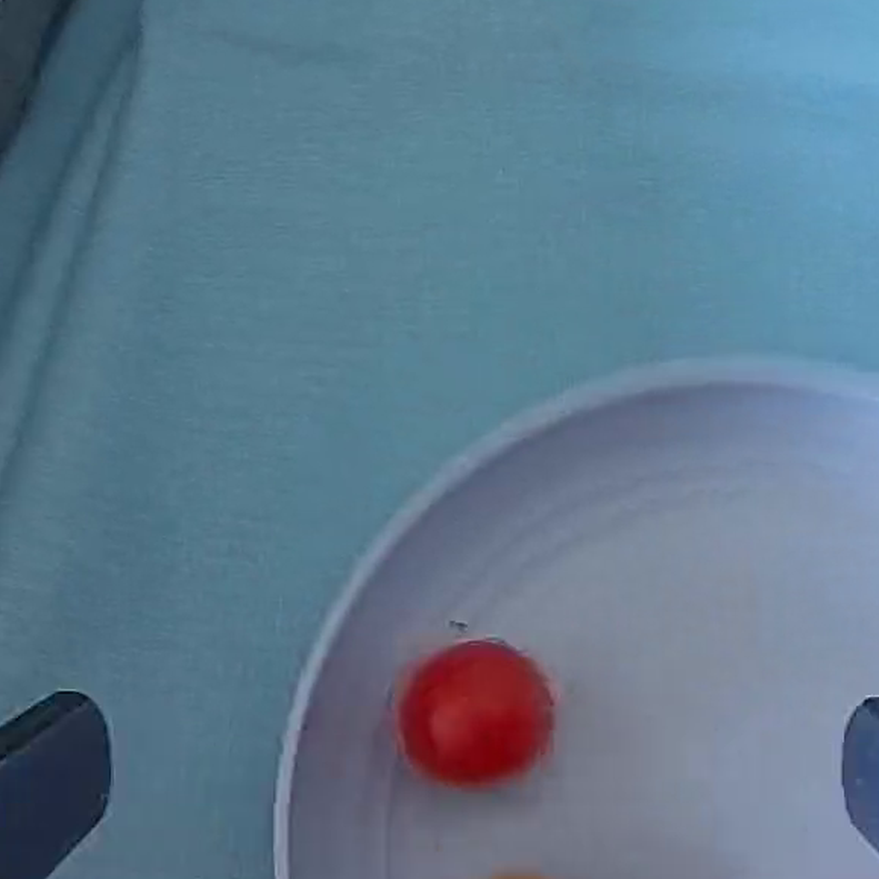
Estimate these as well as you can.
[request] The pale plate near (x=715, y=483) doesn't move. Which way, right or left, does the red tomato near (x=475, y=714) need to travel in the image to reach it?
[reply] right
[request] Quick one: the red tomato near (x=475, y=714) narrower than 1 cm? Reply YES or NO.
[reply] NO
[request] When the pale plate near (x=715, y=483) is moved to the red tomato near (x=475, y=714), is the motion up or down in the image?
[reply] down
